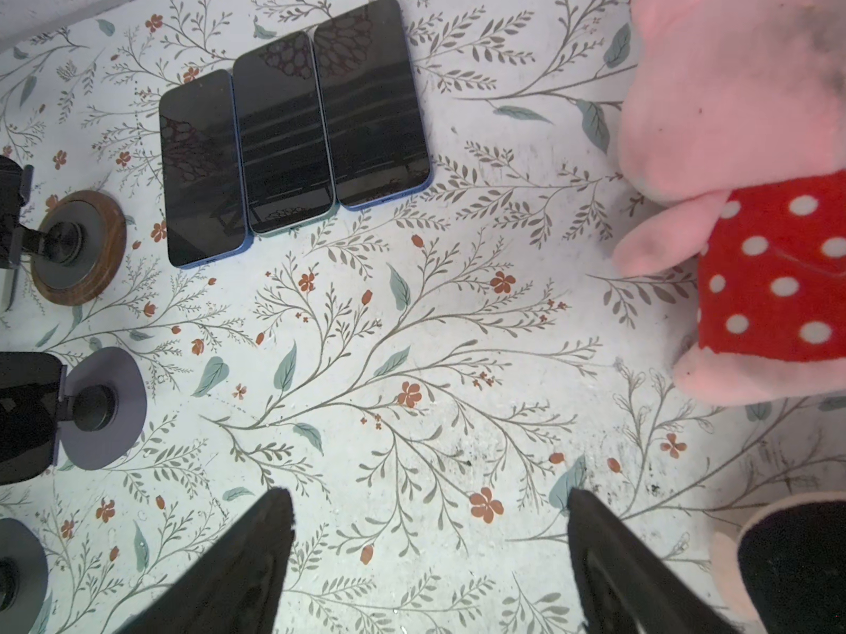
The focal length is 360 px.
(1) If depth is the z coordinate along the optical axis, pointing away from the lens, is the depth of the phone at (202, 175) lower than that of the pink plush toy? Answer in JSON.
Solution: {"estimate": "no"}
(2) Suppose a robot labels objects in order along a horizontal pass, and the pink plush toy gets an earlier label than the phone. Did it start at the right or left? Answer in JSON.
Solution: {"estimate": "right"}
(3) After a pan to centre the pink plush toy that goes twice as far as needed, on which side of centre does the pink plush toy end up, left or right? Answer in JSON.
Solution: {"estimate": "left"}
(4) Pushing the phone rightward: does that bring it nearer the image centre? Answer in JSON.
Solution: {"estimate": "yes"}
